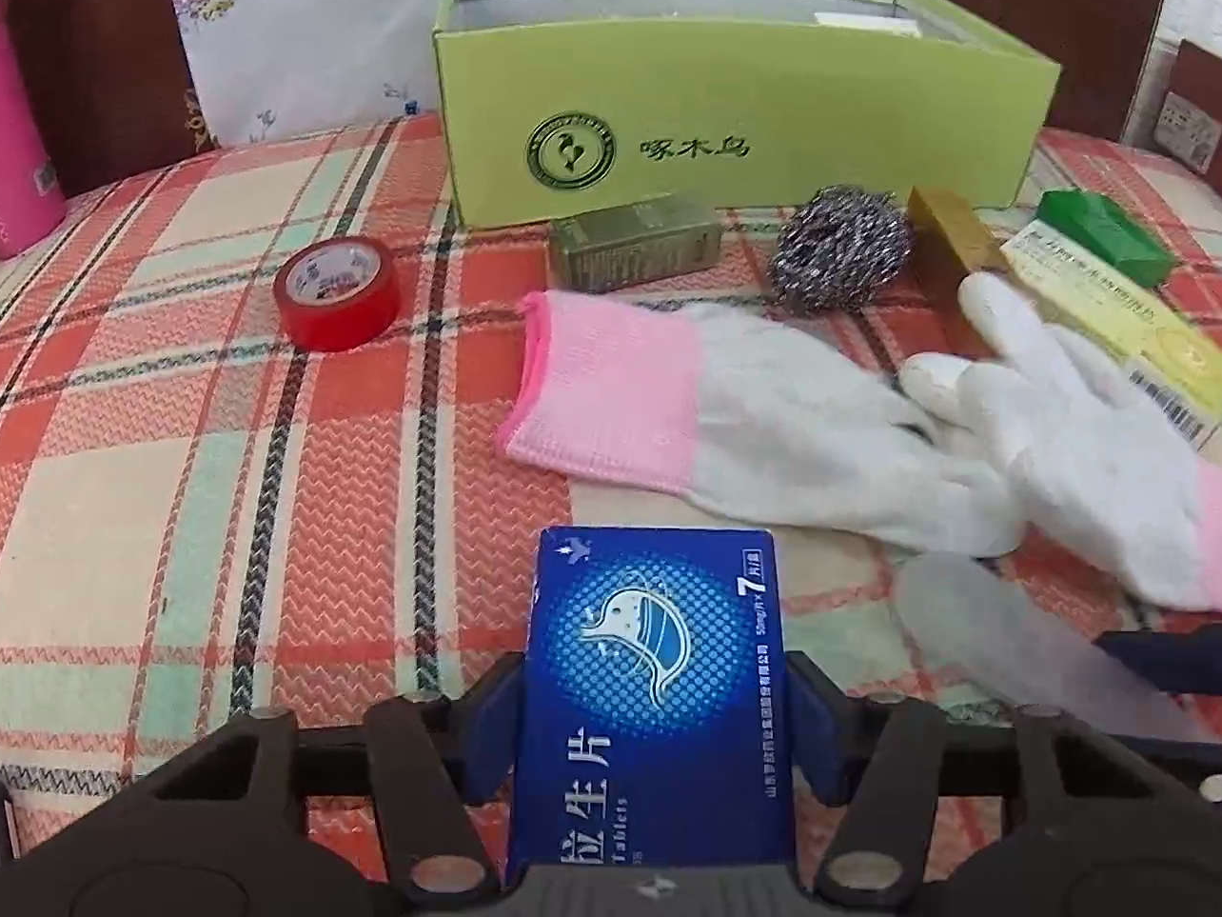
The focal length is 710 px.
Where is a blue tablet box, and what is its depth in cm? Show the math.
Pixel: (656, 750)
Opposite edges: (524, 701), (783, 701)
Size in pixels = 783 - 524 = 259 px
Physical size: about 5.0 cm
Distance from the camera = focal length * physical size / size in pixels = 710 * 5.0 / 259 = 13.7 cm
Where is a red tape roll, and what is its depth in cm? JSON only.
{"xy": [339, 295], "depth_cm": 22.6}
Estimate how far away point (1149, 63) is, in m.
0.396
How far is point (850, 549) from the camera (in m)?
0.187
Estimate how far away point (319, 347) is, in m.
0.227
